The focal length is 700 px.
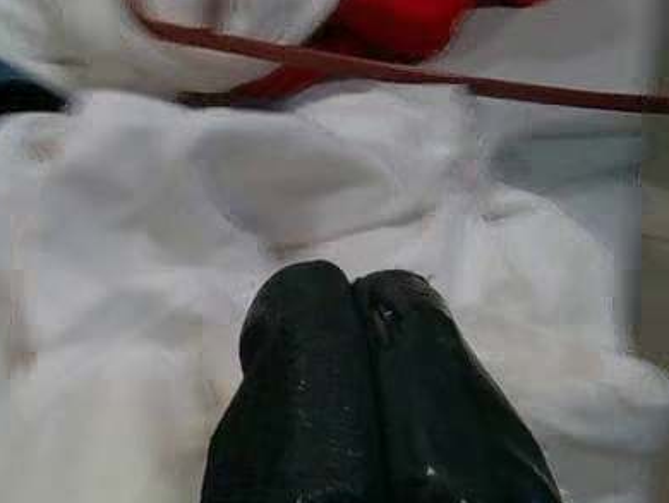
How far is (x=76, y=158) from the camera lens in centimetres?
18.7

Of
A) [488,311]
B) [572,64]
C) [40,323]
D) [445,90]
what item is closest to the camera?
[40,323]

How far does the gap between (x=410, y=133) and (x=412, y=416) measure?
17.7cm

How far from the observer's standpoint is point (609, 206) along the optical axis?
0.259m

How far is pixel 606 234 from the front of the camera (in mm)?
251

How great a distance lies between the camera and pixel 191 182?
0.636ft

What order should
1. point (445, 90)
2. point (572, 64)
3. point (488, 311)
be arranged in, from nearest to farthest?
point (488, 311), point (445, 90), point (572, 64)

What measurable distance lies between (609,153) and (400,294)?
0.221 meters

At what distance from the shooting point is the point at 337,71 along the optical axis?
0.278m

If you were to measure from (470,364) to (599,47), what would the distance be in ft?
0.964

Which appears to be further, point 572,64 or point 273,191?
point 572,64

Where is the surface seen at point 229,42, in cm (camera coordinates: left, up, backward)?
(4.1, 8.0, -26.4)

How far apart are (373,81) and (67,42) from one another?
131 mm

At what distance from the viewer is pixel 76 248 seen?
183mm

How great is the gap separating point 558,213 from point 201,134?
0.124 meters

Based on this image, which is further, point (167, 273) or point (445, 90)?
point (445, 90)

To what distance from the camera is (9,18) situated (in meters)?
0.318

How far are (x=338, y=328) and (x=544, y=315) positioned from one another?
0.475ft

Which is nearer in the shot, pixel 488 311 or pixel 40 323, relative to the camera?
pixel 40 323

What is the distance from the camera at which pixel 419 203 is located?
0.222 meters

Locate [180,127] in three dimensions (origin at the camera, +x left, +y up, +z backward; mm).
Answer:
(43, 34, -192)

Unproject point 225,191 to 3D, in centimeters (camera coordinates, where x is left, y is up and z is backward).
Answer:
(3.2, 1.7, -20.0)

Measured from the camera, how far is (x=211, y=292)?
186 millimetres
